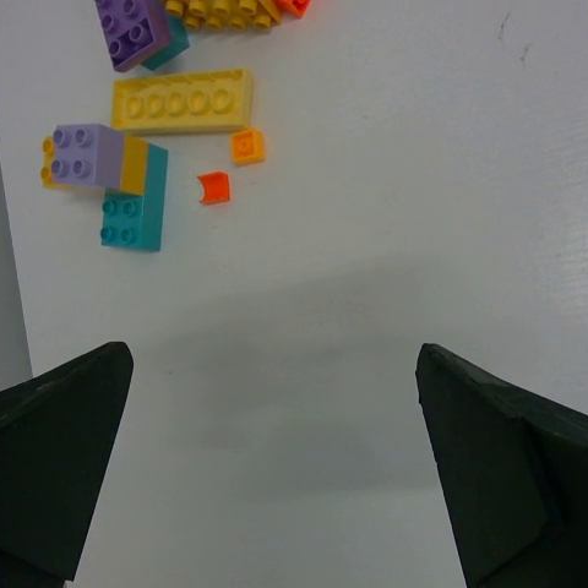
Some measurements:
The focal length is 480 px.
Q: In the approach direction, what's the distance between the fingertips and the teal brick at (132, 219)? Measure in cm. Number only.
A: 13.6
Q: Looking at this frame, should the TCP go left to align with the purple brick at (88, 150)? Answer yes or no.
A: Yes
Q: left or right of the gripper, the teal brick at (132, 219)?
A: left
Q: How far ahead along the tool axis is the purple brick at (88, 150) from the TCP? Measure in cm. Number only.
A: 13.6
